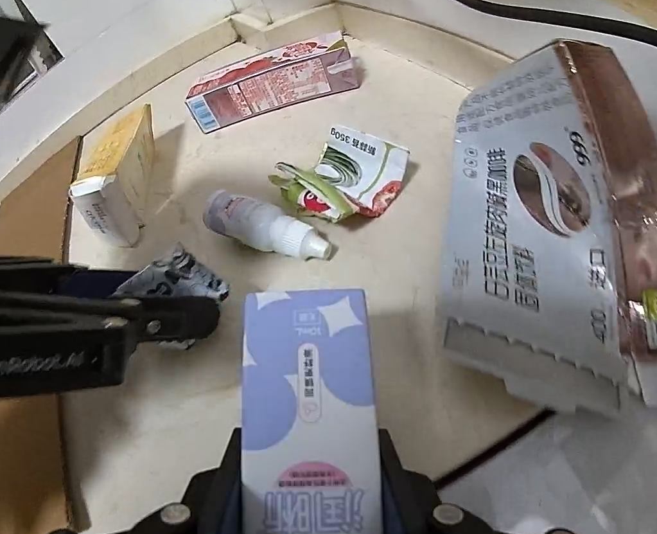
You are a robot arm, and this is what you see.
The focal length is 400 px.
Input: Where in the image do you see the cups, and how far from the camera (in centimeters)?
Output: I can't find the cups in this picture.
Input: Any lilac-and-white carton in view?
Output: Yes.
